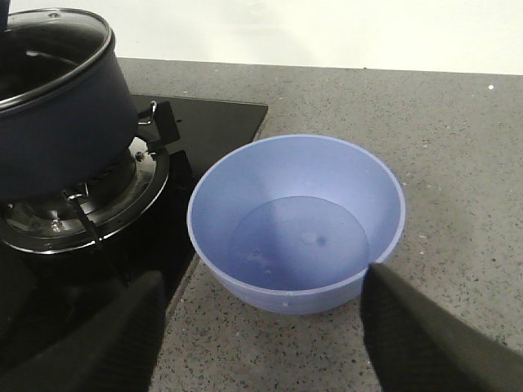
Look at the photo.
Report the horizontal and vertical correction that brings the gripper in line with the pot seen at (69, 116).
A: right: 14 centimeters, up: 2 centimeters
B: left: 14 centimeters, up: 2 centimeters
B
Depth estimate for the pot seen at (69, 116), please.
A: 28 centimeters
B: 45 centimeters
A
